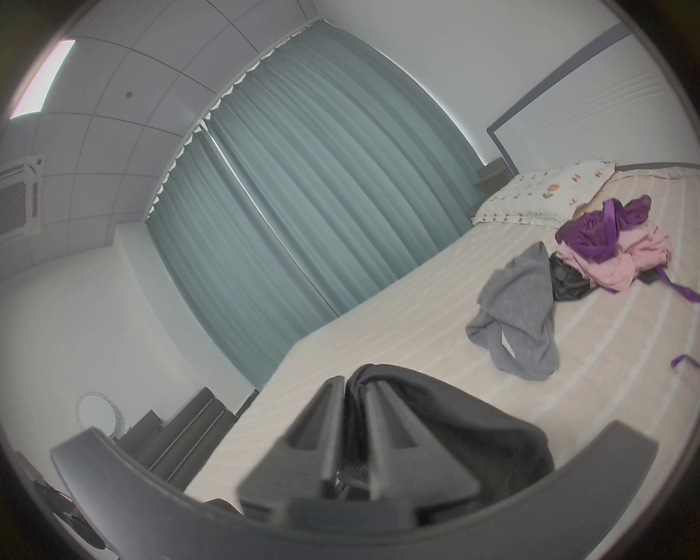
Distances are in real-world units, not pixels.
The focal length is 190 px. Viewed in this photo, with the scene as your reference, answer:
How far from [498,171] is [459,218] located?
17.68 inches

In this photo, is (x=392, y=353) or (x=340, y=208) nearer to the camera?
(x=392, y=353)

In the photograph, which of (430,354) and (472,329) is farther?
(430,354)

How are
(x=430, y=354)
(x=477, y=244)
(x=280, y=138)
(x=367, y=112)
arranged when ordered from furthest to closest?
(x=280, y=138)
(x=367, y=112)
(x=477, y=244)
(x=430, y=354)

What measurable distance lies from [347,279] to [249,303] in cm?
105.2

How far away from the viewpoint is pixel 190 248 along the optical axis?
5.663ft

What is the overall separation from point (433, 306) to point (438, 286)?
13.1cm

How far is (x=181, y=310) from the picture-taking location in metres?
1.850

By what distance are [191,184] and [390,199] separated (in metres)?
2.064

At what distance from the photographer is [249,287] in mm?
1717

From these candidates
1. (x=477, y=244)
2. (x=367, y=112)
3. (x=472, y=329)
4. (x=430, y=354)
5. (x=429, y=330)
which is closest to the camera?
(x=472, y=329)

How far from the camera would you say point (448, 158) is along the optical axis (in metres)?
1.186

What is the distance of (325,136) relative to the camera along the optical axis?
49.63 inches

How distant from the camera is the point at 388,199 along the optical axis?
4.369 feet

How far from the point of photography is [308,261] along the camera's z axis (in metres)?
1.553

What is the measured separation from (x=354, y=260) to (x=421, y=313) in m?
0.935

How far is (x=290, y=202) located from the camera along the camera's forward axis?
1441 mm

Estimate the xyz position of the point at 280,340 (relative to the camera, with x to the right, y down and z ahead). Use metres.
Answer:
(-0.706, 0.621, 1.839)

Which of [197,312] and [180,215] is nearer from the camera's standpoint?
[180,215]

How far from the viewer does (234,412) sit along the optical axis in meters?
1.741

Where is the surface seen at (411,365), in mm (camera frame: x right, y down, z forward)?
(155, 211, 436)

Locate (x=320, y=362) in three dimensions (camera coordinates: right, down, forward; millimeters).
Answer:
(-129, 368, 799)

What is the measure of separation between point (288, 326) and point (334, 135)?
1727 millimetres
